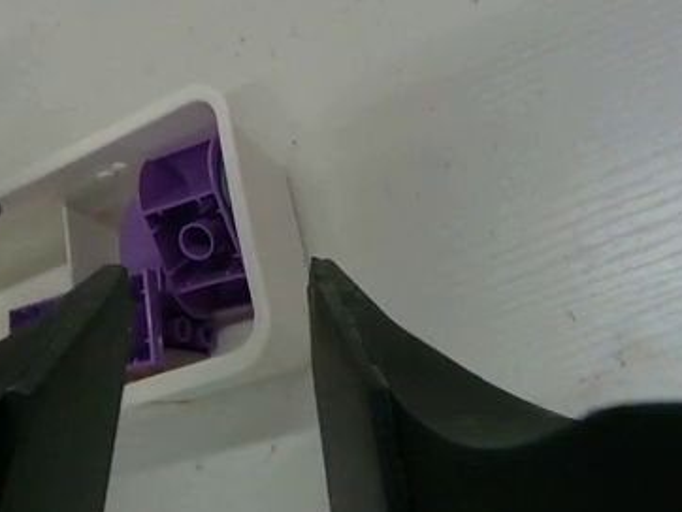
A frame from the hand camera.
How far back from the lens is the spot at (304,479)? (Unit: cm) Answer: That's 26.8 centimeters.
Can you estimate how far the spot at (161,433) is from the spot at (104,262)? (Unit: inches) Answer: ~2.8 inches
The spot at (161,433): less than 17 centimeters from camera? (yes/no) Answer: no
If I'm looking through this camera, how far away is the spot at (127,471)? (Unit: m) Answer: It's roughly 0.299 meters from the lens.
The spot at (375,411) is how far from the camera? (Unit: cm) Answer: 7.9 centimeters from the camera.
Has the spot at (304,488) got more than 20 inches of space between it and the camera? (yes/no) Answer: no
